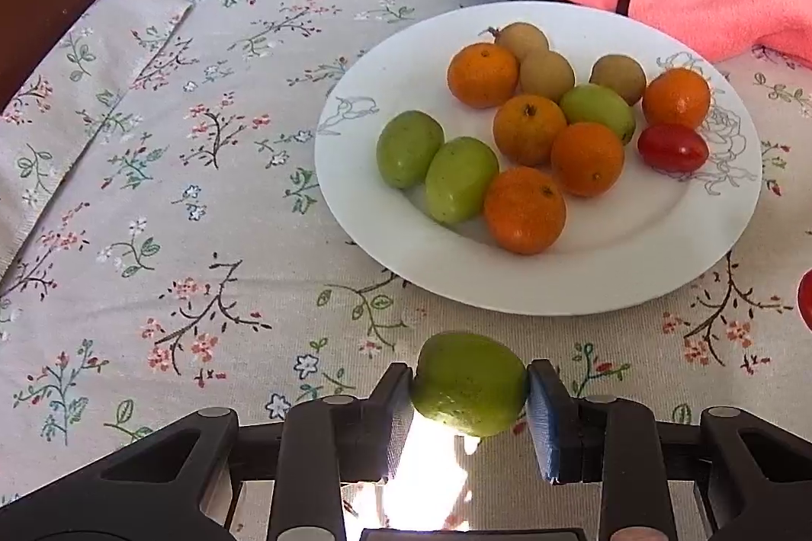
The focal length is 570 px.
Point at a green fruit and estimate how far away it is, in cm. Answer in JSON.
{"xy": [471, 384], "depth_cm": 14.1}
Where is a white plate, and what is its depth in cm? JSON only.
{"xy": [636, 243], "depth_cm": 21.6}
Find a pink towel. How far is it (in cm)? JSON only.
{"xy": [721, 9], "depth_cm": 28.6}
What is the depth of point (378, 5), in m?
0.36
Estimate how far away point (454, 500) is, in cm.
16.9
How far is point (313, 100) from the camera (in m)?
0.29
